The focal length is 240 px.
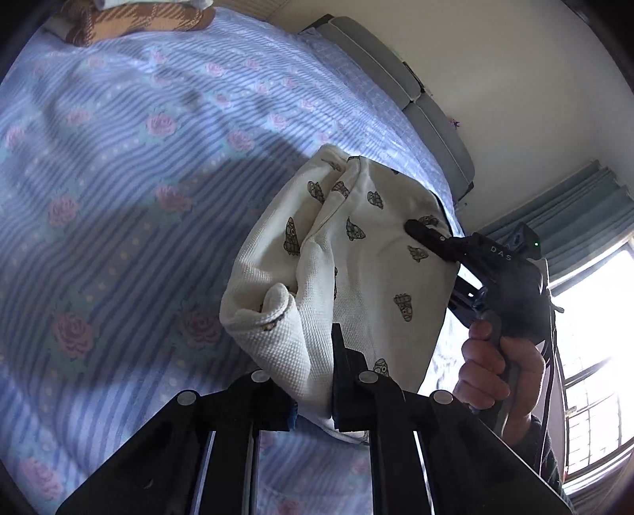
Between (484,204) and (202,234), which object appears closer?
(202,234)

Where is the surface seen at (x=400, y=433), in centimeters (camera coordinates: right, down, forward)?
(2.2, 4.2, 4.9)

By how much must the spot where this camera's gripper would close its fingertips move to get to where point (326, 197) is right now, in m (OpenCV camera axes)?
(0.008, -0.079, 0.018)

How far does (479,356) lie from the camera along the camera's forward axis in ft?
0.510

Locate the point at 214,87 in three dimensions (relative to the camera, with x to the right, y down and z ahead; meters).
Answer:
(-0.095, -0.174, 0.171)

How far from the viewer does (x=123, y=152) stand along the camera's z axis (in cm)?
9.5

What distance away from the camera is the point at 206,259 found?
0.383ft

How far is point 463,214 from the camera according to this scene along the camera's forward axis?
214.9 centimetres

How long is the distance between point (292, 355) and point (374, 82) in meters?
1.727

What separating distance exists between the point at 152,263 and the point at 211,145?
0.095 metres

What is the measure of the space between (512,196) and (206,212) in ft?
9.197

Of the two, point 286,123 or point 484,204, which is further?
point 484,204

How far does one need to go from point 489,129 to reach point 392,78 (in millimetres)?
1042

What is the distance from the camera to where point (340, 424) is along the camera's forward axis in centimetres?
6.1

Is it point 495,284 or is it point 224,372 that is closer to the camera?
point 224,372

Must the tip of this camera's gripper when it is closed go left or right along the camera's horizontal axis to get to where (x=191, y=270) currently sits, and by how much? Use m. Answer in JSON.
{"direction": "left", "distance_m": 0.059}

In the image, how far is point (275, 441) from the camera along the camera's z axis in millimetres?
108

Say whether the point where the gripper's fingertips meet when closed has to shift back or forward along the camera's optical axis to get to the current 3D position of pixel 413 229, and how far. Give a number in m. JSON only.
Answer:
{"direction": "forward", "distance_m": 0.042}

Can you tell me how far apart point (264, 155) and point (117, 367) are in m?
0.179

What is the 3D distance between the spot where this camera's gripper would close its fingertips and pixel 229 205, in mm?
90

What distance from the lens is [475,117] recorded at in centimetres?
146.8

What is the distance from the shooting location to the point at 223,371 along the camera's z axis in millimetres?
102

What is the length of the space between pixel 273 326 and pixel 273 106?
0.255 m

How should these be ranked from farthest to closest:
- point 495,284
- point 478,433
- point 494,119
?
point 494,119
point 495,284
point 478,433

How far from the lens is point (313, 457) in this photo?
12.0cm

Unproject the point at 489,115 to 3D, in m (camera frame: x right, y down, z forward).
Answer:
(1.555, -1.351, 1.405)

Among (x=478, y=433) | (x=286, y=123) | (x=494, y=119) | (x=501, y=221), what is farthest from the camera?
(x=501, y=221)
